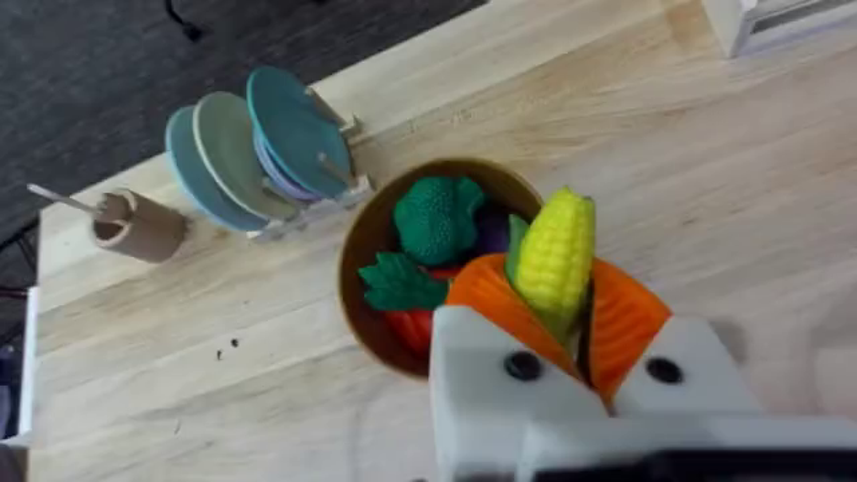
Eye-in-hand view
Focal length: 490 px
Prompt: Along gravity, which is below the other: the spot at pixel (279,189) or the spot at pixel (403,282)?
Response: The spot at pixel (279,189)

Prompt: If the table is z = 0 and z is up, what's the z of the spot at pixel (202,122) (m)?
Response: 0.117 m

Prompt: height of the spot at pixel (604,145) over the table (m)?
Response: 0.000 m

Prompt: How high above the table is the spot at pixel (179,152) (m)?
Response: 0.120 m

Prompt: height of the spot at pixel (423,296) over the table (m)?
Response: 0.090 m

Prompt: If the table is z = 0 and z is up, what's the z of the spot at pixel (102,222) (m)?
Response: 0.056 m

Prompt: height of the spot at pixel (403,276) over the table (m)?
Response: 0.104 m

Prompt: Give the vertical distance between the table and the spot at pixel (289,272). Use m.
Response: 0.000 m

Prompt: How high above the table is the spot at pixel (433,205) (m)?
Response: 0.109 m

